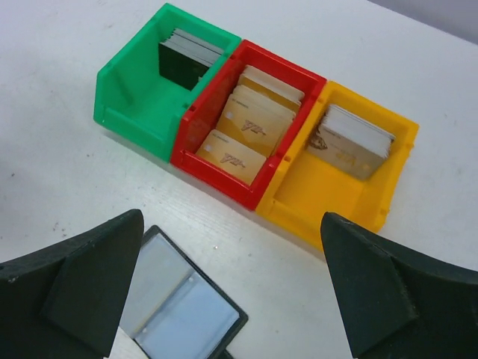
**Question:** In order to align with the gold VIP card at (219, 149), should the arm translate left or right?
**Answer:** left

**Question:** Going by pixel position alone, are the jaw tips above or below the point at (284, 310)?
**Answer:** above

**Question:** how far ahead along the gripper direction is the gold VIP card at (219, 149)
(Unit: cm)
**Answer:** 20.4 centimeters

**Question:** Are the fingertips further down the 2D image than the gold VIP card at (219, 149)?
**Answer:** yes

